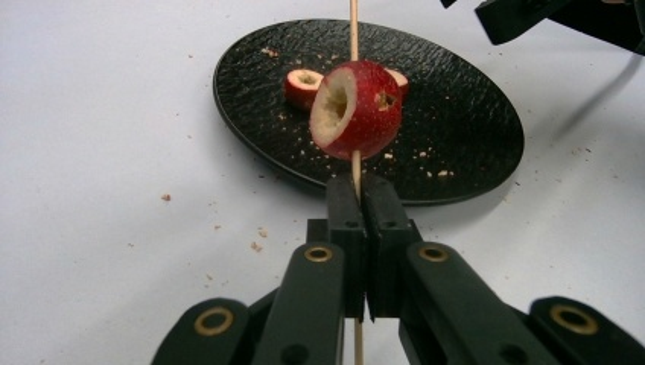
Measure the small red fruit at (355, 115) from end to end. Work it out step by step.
Real span ≈ 2.3 cm
Edges: (355, 61), (355, 149)
Span in the image = 149 - 61 = 88 px
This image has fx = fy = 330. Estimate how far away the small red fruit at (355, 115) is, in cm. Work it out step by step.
Depth = focal length · real span / span in the image = 330 · 2.3 / 88 = 8.6 cm
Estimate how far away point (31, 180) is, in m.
0.16
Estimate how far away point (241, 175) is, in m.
0.19
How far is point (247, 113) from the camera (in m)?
0.19
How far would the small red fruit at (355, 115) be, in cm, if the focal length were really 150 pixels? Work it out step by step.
Depth = focal length · real span / span in the image = 150 · 2.3 / 88 = 3.9 cm
